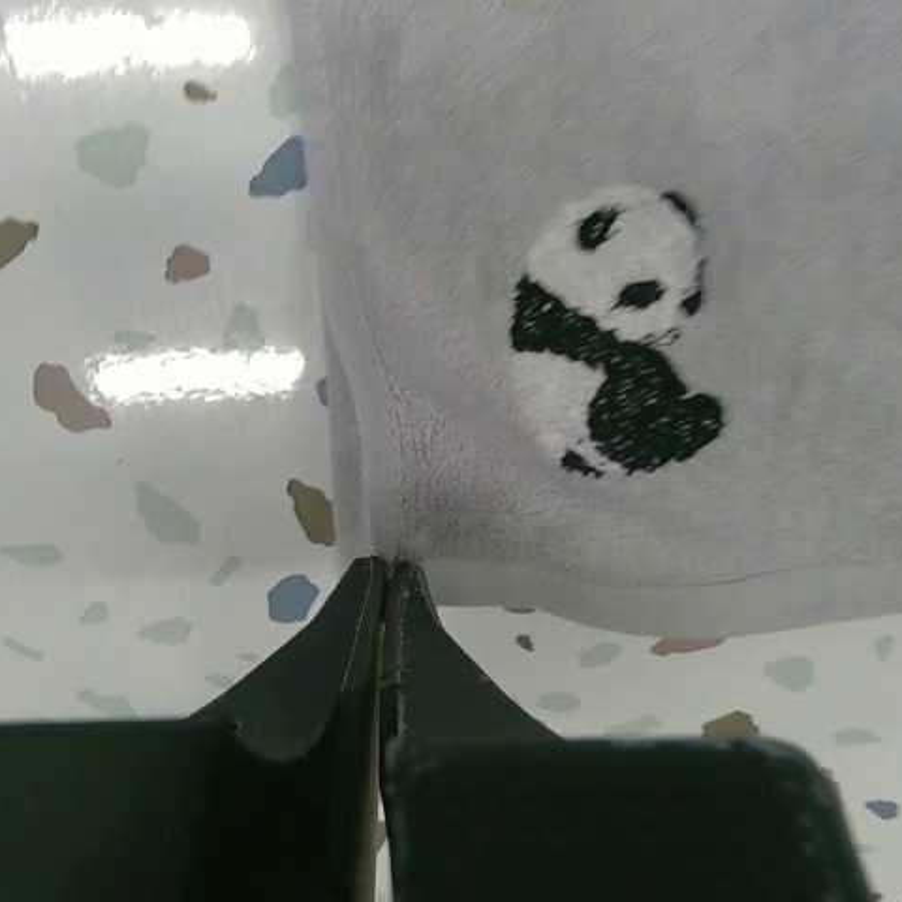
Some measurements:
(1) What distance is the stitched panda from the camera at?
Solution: 15.4 centimeters
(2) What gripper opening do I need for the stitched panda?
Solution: 3.7 centimeters
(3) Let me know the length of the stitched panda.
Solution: 6.2 centimeters
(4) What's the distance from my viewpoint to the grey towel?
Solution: 15.2 centimeters
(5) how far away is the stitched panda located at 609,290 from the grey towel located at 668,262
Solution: 1.3 centimeters
